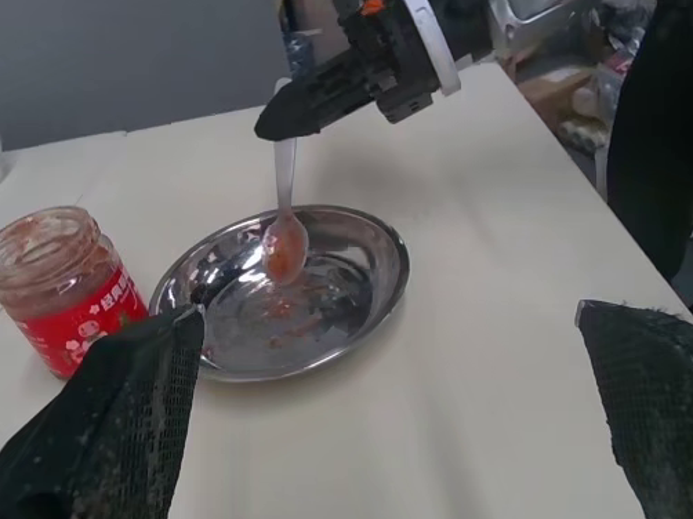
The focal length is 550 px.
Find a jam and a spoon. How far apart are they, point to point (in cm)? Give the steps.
Jam: pixel (46, 246), depth ≈ 25.7 cm
Spoon: pixel (286, 214), depth ≈ 32.8 cm
Difference in the image plane ≈ 10.9 cm
Depth difference = 32.8 - 25.7 = 7.1 cm
Distance = sqrt(difference in the image plane^2 + depth difference^2) = sqrt(10.9^2 + 7.1^2) = 13.0 cm
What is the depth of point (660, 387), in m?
0.07
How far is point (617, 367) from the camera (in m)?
0.09
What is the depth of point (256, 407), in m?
0.25
